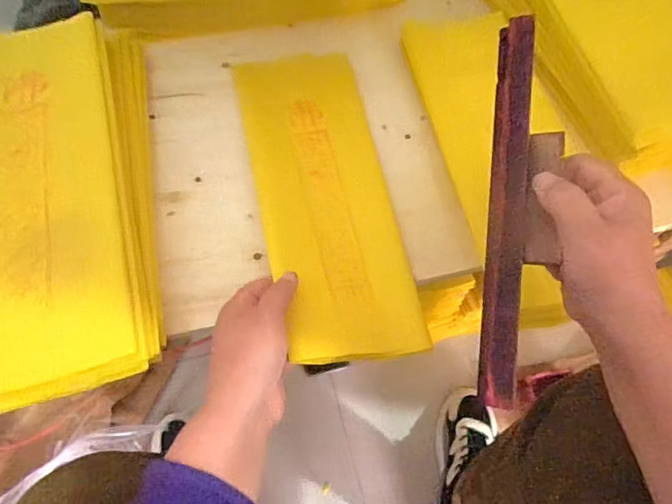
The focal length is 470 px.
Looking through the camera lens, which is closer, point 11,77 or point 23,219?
point 23,219

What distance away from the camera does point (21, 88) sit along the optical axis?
438 mm

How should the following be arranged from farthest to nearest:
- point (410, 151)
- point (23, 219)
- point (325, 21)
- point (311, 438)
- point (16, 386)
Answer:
point (311, 438) > point (325, 21) > point (410, 151) > point (23, 219) > point (16, 386)

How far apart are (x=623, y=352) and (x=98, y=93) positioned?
471 mm

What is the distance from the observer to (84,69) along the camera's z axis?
1.463 ft

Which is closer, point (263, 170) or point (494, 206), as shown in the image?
point (494, 206)

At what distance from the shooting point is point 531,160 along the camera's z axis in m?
0.307

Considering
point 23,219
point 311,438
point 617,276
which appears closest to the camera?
point 617,276

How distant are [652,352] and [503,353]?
0.084 metres

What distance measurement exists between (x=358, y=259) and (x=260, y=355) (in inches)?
5.94

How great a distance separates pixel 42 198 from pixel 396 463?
0.619m

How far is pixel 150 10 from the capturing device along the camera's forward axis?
544 mm

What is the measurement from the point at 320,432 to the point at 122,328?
0.502m

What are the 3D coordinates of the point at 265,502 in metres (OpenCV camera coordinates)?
(-0.104, 0.369, 0.687)

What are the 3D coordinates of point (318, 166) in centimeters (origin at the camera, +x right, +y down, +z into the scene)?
(-1.8, -8.6, 47.4)

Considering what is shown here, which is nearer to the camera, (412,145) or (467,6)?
(412,145)

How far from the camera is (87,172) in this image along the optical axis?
39.0 centimetres

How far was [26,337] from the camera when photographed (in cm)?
32.4

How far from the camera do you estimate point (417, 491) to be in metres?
0.715

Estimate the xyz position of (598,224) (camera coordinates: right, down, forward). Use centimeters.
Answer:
(15.6, -1.6, 27.8)

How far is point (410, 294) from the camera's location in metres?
0.415

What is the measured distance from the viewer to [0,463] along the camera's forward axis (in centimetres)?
69.5

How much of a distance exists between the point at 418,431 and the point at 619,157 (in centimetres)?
50.0
